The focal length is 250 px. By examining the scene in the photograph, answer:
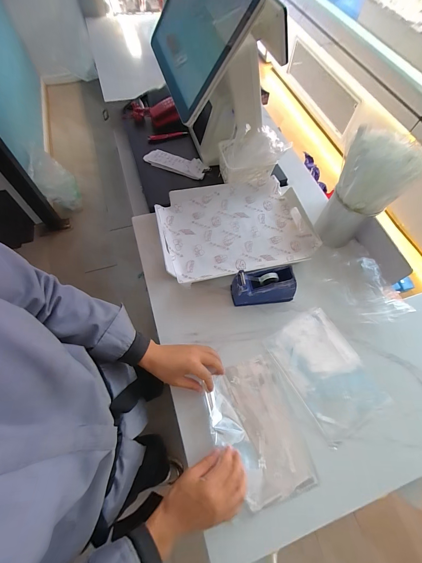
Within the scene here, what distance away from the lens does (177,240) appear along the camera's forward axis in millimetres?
629

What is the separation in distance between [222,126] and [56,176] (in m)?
1.481

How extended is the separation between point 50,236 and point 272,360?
1.782 meters

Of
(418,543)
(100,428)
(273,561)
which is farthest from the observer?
(418,543)

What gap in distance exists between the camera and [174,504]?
341 mm

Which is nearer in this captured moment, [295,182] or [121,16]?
[295,182]

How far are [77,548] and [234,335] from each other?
1.235 ft

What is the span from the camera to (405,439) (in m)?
0.463

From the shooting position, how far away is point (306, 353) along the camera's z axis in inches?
20.71

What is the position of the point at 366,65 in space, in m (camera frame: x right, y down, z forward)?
(1.020, -1.422, 1.618)

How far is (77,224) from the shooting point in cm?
172.2

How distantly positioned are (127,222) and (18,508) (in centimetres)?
161.8

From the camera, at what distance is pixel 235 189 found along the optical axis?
0.687 meters

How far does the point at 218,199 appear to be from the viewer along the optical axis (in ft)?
2.251

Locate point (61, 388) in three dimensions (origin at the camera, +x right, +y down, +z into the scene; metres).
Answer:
(-0.159, 0.113, 0.262)

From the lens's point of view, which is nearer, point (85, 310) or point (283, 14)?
point (85, 310)

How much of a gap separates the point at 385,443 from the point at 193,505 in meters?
0.368

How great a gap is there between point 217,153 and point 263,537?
0.837 metres

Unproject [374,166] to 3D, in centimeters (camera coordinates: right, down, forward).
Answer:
(30.3, -21.3, 45.5)

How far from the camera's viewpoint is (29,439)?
23.4cm

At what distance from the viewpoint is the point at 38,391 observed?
0.238 metres

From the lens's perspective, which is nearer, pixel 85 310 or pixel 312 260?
pixel 85 310

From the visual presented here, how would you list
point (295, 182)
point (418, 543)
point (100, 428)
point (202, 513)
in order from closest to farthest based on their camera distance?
point (100, 428) → point (202, 513) → point (295, 182) → point (418, 543)
